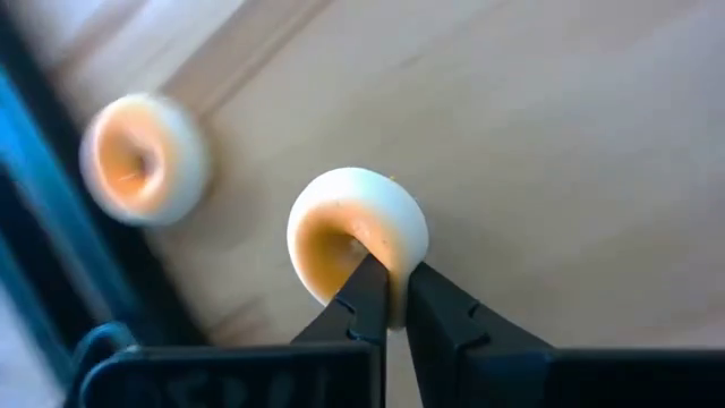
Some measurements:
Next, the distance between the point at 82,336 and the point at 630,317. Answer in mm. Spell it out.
Two hundred twenty-four millimetres

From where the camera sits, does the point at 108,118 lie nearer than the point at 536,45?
Nope

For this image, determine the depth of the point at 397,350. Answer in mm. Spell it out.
One hundred thirty-nine millimetres

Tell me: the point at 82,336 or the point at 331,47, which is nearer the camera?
The point at 331,47

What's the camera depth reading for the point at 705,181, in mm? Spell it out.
One hundred three millimetres

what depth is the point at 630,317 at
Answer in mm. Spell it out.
One hundred fourteen millimetres

